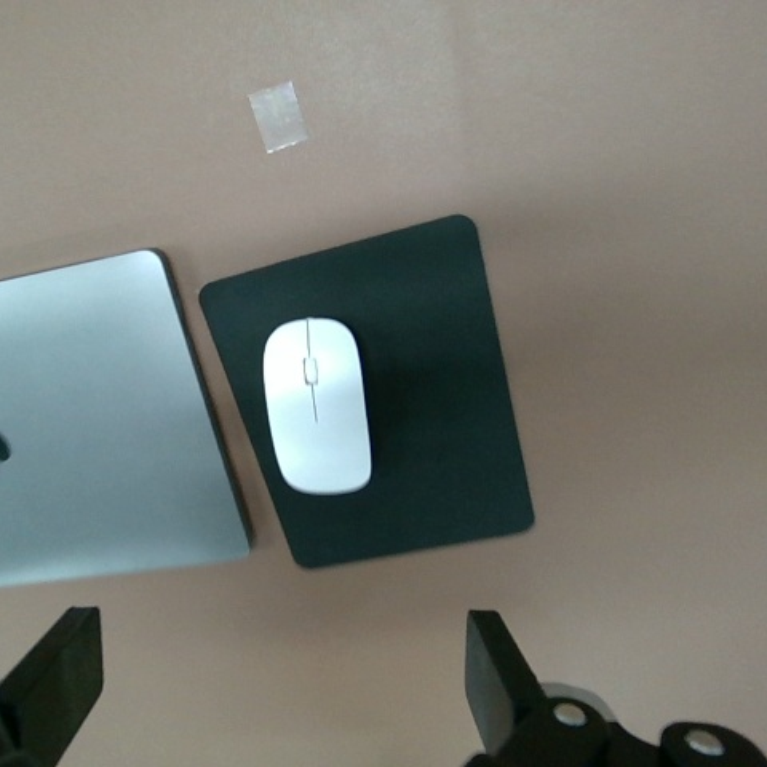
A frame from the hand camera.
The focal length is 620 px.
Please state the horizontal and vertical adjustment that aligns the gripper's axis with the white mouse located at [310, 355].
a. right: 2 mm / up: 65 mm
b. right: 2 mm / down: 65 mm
a

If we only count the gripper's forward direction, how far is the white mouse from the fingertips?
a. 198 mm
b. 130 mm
a

